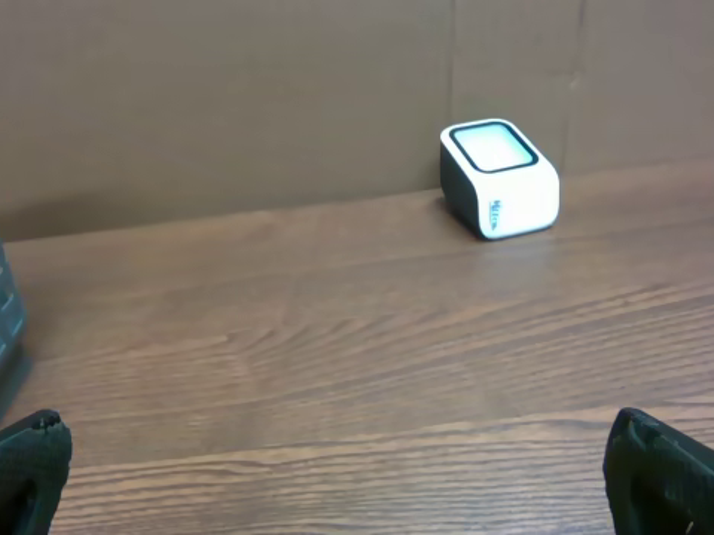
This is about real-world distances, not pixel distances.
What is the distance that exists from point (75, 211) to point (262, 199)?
0.251 metres

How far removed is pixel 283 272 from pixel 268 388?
159mm

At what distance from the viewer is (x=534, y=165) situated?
1.629ft

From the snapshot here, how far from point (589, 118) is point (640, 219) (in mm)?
159

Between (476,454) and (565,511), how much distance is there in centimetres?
5.3

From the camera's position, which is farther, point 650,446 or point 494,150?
point 494,150

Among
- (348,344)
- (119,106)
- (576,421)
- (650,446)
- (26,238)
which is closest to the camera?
(650,446)

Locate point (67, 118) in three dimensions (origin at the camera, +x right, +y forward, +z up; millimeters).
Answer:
(-348, 555, 180)

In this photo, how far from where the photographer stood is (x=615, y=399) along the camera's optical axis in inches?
12.47

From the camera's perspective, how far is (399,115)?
0.586 meters

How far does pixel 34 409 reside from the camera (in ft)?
1.113

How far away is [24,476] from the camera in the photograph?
69 millimetres

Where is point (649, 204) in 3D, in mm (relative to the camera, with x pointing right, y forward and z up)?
(314, 541, 68)

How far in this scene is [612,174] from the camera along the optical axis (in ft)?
2.036

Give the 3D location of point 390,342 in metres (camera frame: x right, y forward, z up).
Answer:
(0.025, 0.380, -0.059)

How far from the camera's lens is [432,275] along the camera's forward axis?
0.457 meters

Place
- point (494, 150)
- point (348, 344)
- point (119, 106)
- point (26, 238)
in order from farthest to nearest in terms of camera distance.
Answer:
1. point (26, 238)
2. point (119, 106)
3. point (494, 150)
4. point (348, 344)

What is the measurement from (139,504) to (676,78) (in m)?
0.695

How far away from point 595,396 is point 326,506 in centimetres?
18.5

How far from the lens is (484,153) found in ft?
1.668

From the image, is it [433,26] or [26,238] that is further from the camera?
[26,238]

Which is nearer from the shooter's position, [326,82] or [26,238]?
[326,82]

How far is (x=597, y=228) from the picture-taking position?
506 millimetres
